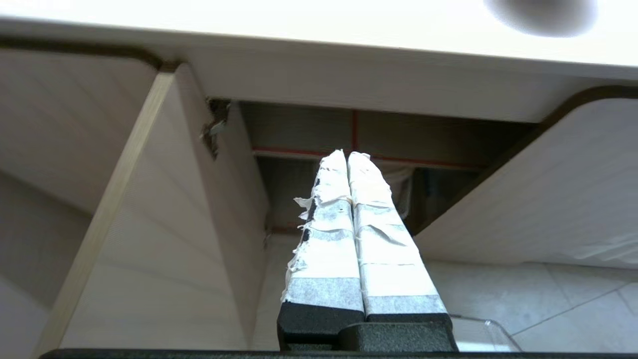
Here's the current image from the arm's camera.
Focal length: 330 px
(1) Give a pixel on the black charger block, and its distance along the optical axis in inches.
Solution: I don't see any black charger block in this image.
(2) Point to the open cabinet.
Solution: (359, 134)
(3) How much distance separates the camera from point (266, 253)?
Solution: 39.7 inches
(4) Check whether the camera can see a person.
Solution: no
